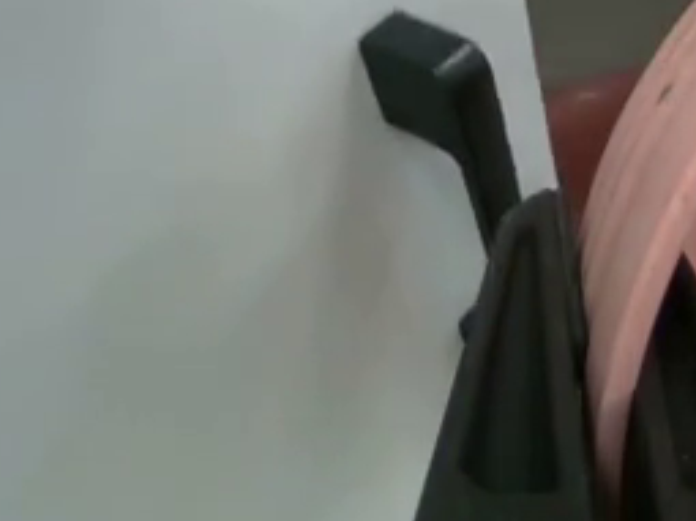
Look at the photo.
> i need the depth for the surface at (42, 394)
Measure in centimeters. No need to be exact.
The camera is 13 centimeters from the surface at (42, 394).
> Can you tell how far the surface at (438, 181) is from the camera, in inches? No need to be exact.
Roughly 7 inches from the viewpoint.
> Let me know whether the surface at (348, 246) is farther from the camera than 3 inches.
yep
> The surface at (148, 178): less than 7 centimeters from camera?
nope
